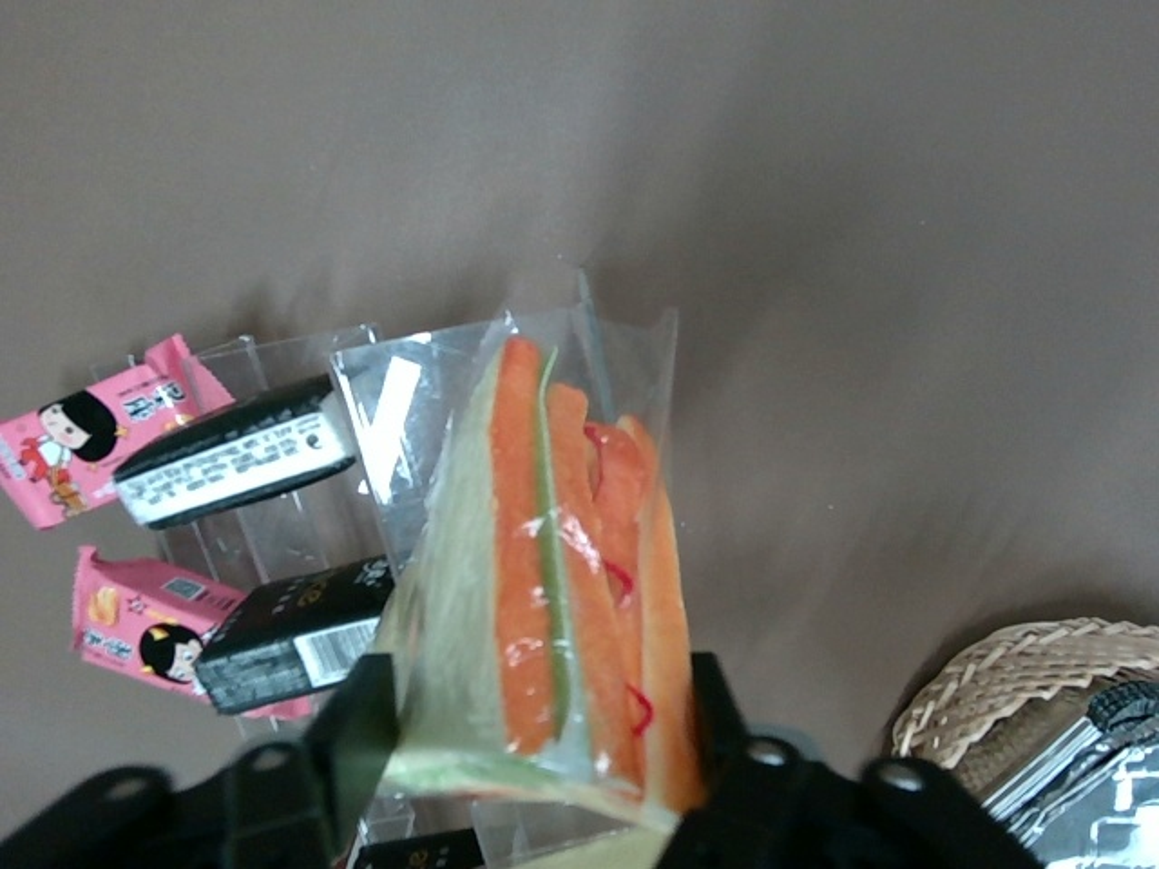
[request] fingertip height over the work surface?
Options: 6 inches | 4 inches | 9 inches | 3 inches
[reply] 9 inches
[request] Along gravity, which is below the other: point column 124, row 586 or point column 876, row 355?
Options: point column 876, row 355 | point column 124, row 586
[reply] point column 876, row 355
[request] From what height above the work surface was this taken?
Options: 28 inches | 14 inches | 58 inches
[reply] 14 inches
